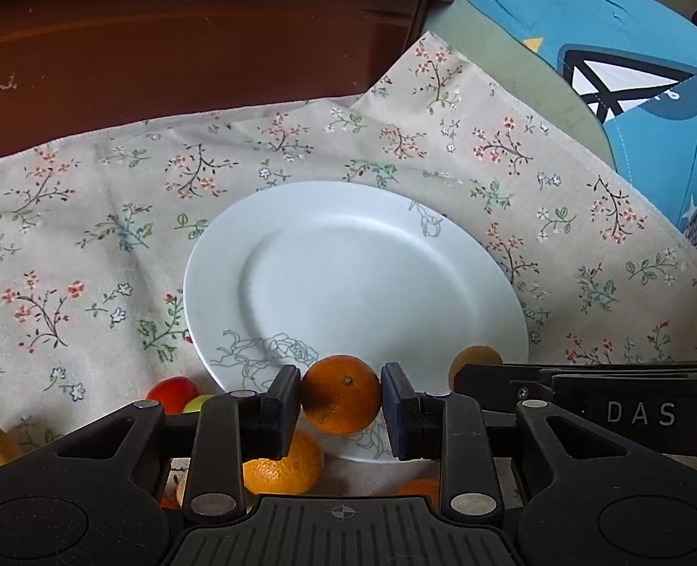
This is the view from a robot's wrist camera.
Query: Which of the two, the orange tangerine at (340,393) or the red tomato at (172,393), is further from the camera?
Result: the red tomato
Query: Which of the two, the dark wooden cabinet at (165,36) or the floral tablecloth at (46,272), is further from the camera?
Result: the dark wooden cabinet
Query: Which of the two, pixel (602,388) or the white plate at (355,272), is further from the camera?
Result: the white plate at (355,272)
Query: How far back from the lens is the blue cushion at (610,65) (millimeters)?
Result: 274 millimeters
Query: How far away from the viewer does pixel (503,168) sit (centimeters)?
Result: 37.9 centimeters
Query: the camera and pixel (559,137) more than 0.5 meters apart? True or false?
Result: false
